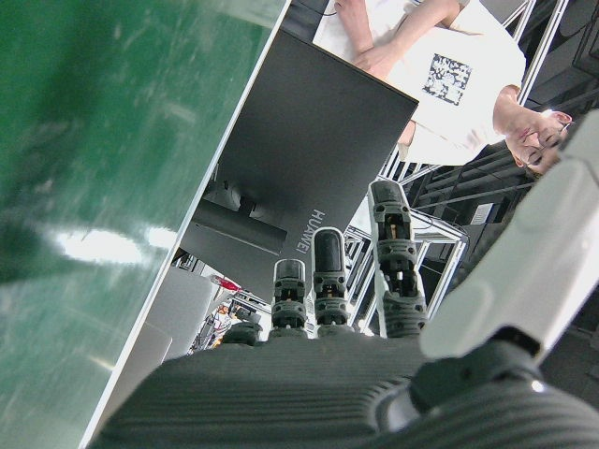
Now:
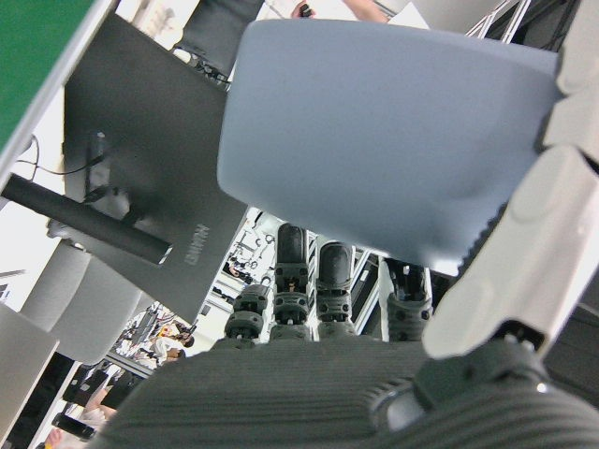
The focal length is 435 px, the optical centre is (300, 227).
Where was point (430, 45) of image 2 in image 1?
out of view
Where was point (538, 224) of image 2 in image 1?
moved
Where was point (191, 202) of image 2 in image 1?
[307, 187]
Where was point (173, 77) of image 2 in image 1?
[298, 58]
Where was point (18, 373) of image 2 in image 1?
[135, 374]
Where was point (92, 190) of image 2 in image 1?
hidden
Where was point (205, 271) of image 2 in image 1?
hidden
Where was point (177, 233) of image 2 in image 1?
[290, 220]
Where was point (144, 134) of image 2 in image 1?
[261, 122]
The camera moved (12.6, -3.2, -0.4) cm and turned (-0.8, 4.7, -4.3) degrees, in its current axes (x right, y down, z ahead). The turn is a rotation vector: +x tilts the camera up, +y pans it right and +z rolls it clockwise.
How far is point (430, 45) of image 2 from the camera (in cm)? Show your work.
In image 1: out of view, so can't triangulate
Estimated depth ≈ 10.1 cm
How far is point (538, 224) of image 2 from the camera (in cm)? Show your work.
In image 1: it moved, so can't triangulate
Estimated depth ≈ 7.3 cm
